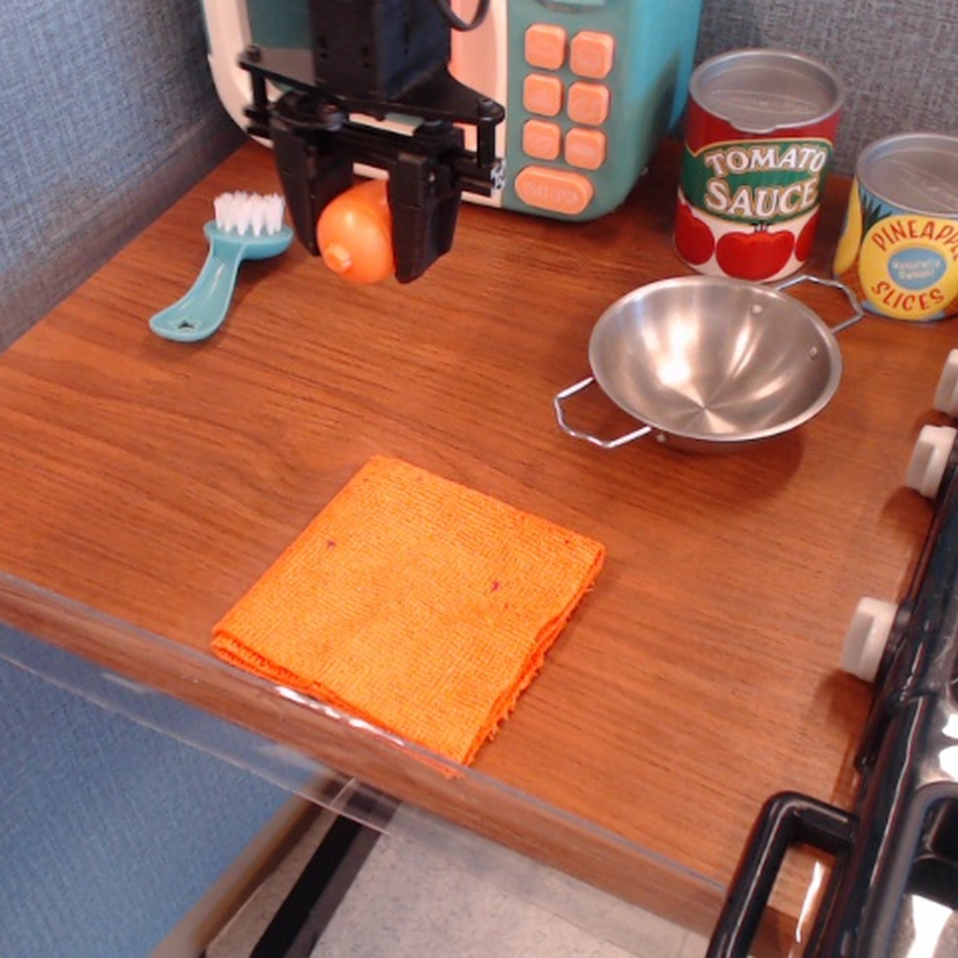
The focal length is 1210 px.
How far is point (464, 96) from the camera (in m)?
0.398
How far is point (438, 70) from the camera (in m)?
0.413
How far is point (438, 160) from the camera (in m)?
0.397
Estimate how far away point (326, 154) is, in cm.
43.5
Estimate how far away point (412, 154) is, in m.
0.407
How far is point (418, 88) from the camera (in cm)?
40.3
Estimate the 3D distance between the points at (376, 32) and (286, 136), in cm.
5.8
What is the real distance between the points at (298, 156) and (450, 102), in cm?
6.3
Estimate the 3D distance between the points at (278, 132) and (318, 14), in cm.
4.9
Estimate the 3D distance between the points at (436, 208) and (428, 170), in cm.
1.4
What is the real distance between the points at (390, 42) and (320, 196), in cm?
7.2
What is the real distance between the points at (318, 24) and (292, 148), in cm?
4.8
